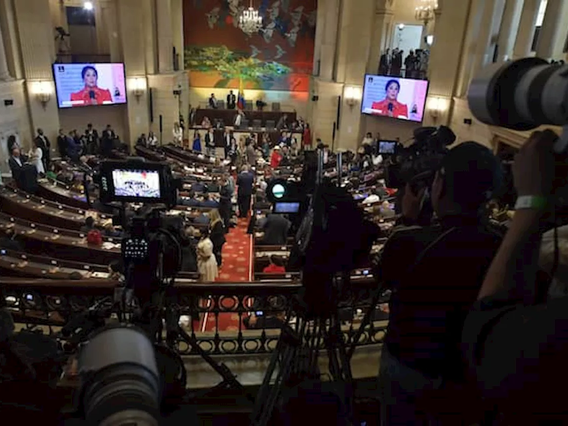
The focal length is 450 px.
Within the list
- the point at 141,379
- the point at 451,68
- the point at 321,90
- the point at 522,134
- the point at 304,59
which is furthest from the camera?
the point at 304,59

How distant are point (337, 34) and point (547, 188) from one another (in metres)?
18.7

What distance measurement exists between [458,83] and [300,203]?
13.6 metres

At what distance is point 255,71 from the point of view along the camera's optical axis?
23761 mm

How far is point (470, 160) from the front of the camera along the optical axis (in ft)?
5.22

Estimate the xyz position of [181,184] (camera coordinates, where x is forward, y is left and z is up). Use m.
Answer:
(2.87, 0.66, 0.18)

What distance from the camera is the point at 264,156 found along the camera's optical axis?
59.1 ft

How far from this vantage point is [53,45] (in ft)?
48.7

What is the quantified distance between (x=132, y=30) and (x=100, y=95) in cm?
282

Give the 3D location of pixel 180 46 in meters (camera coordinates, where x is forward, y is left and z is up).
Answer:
(21.24, 4.94, 7.96)

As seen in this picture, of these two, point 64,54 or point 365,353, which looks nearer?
point 365,353

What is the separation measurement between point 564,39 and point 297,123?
11446mm

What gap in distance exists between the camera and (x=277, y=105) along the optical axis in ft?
77.8

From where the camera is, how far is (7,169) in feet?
42.6

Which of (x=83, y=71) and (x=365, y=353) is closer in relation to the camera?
(x=365, y=353)

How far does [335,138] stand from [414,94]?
421 centimetres

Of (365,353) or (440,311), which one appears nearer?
(440,311)

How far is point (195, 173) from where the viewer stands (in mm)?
14062

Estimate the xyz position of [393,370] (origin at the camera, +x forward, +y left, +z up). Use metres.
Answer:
(1.92, -0.47, -0.68)

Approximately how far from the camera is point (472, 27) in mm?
13751

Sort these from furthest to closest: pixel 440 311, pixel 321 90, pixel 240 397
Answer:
pixel 321 90
pixel 240 397
pixel 440 311

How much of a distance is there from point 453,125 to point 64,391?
14261 mm

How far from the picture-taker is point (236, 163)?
1645 centimetres
